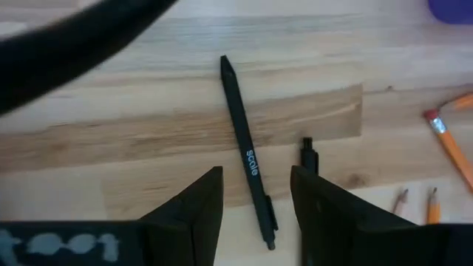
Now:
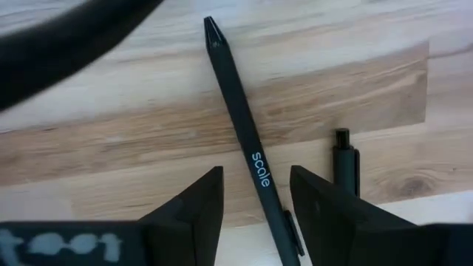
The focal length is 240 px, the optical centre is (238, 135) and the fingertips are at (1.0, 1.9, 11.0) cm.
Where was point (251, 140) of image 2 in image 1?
[247, 141]
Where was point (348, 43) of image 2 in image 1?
[313, 80]
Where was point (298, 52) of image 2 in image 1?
[280, 83]
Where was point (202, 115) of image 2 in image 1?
[212, 122]
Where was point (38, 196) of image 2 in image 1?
[77, 178]
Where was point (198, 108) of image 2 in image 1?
[209, 116]
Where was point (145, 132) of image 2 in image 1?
[169, 132]
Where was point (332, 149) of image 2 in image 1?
[301, 151]
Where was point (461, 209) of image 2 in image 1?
[385, 198]
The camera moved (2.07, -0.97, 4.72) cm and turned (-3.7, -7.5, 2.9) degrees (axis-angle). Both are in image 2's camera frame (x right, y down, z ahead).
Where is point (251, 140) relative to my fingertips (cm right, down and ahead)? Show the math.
In image 1: (247, 141)
Lens distortion: small
Corrected for the turn = (247, 141) rotated by (3.7, 7.5, -2.9) degrees = (279, 124)
Disparity in x = 279 - 251 = 28 px
Pixels from centre = 279 - 238 = 41 px
Depth = (focal length * move right - pixels from centre * move ahead) / disparity = (240 * 2.07 - 41 * 4.72) / 28 = (496.8 - 193.52) / 28 = 303.28 / 28 = 10.8 cm
Right of the camera = (x - centre x) * depth / focal length = (251 - 238) * 10.8 / 240 = 0.6 cm
Down from the camera = (y - centre y) * depth / focal length = (140 - 135) * 10.8 / 240 = 0.2 cm
Offset = (right, down, depth) - fingertips = (0.6, 0.2, 10.8) - (1.0, 1.9, 11.0) = (-0.4, -1.7, -0.2) cm
If I closed now, would that point be between the fingertips? maybe
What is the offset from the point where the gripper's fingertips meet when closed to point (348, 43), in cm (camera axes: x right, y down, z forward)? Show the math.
In image 1: (313, 80)
Lens distortion: small
Corrected for the turn = (313, 80) rotated by (3.7, 7.5, -2.9) degrees = (347, 55)
Disparity in y = 55 - 43 = 12 px
Pixels from centre = 55 - 135 = -80 px
Depth = (focal length * move down - pixels from centre * move ahead) / disparity = (240 * (-0.97) - (-80) * 4.72) / 12 = (-232.8 - (-377.6)) / 12 = 144.8 / 12 = 12.1 cm
Right of the camera = (x - centre x) * depth / focal length = (348 - 238) * 12.1 / 240 = 5.5 cm
Down from the camera = (y - centre y) * depth / focal length = (43 - 135) * 12.1 / 240 = -4.6 cm
Offset = (right, down, depth) - fingertips = (5.5, -4.6, 12.1) - (1.0, 1.9, 11.0) = (4.5, -6.5, 1.1) cm
If I closed now, would that point be between the fingertips? no
